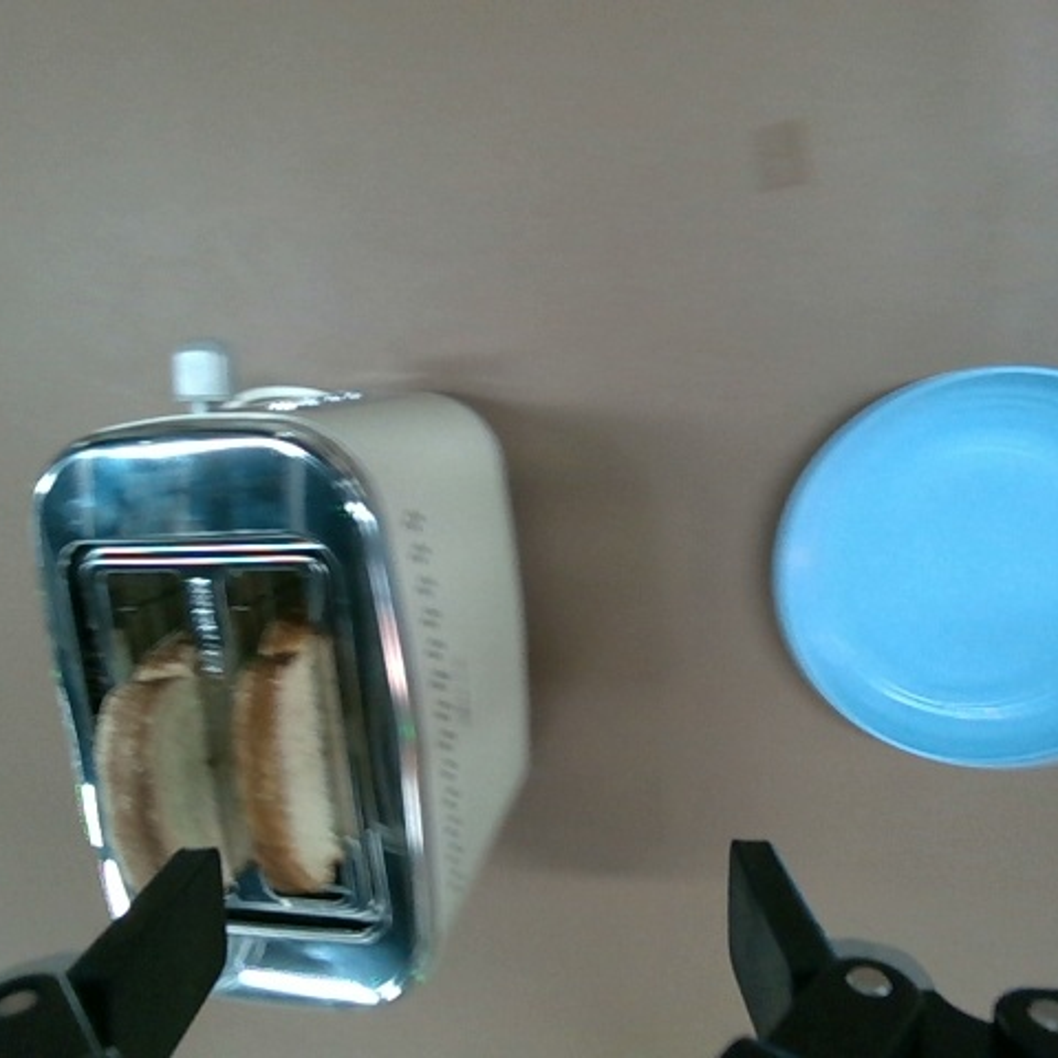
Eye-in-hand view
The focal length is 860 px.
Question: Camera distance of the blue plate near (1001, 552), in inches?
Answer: I'd estimate 16.4 inches.

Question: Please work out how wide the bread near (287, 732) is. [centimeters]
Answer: That'd be about 3.4 centimeters.

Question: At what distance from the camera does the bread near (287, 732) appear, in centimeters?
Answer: The depth is 29.7 centimeters.

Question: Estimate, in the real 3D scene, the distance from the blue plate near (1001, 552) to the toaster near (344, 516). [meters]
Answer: It comes to 0.318 meters.

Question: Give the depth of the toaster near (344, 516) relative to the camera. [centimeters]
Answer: I'd estimate 30.2 centimeters.

